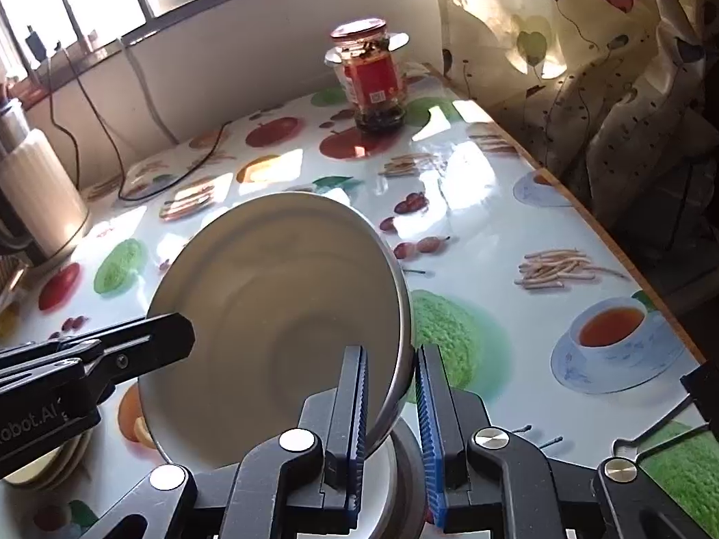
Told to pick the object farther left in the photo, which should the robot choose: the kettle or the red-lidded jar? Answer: the kettle
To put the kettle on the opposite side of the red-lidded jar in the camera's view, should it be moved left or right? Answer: right
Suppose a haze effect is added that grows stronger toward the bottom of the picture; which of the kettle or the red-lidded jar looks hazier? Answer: the kettle
